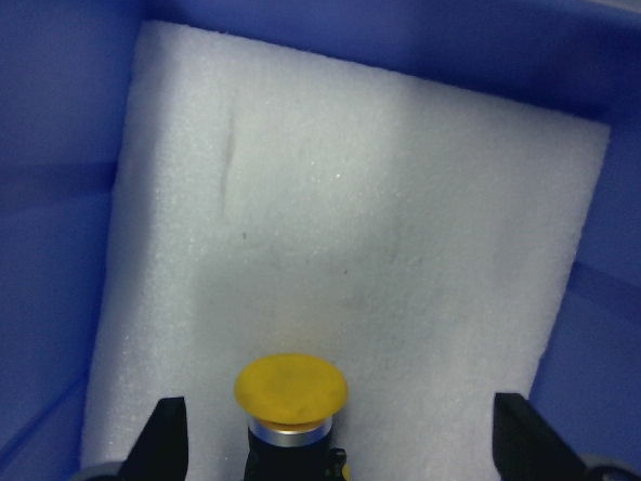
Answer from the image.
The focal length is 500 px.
finger alignment to the yellow-capped button at (290,388): 1.5 cm left and 0.3 cm up.
the yellow-capped button at (290,388) ahead of fingertips along the gripper's pointing direction: 0.8 cm.
